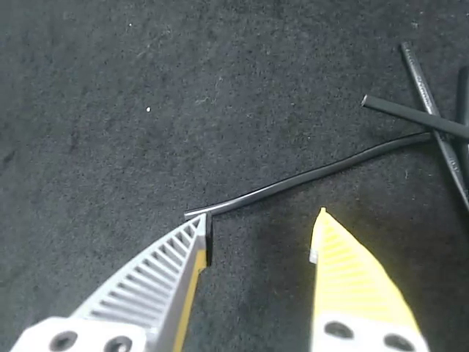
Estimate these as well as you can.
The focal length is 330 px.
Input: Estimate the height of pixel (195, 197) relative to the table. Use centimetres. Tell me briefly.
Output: Its height is 0.0 cm.
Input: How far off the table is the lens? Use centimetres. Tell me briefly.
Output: It's 15.8 cm up.
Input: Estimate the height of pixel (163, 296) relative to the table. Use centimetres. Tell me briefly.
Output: It's 7.0 cm up.
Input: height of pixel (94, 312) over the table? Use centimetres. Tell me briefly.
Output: It's 7.8 cm up.
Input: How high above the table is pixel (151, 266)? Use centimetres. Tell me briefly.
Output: Its height is 6.0 cm.
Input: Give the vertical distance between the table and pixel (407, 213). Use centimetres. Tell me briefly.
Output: It's 0.0 cm up.
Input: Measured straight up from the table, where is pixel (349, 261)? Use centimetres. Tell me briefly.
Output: It's 5.1 cm up.
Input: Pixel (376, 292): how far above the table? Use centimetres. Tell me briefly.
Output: Its height is 6.3 cm.
